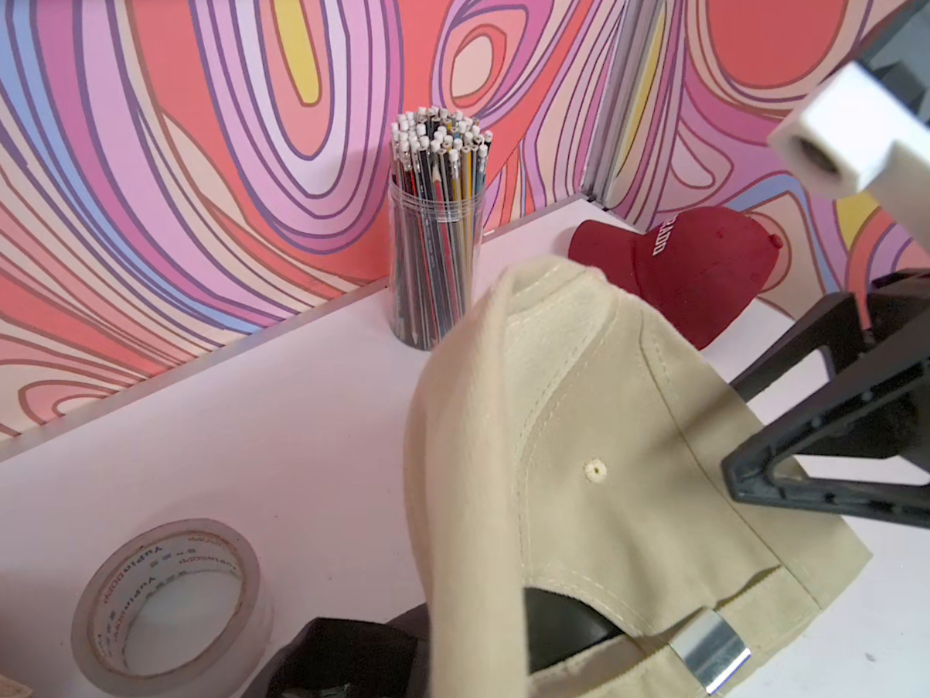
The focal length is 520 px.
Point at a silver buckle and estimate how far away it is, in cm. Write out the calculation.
Pixel: (712, 653)
Edges: (687, 669), (735, 630)
Span in pixels = sqrt((735 - 687)^2 + (669 - 630)^2) = 62 px
True span: about 2.2 cm
Depth = focal length * true span / span in pixels = 520 * 2.2 / 62 = 18.5 cm
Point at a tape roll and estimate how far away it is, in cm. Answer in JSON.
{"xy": [172, 617], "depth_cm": 33.6}
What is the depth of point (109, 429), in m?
0.431
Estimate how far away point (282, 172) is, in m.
0.475
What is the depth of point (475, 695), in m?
0.077
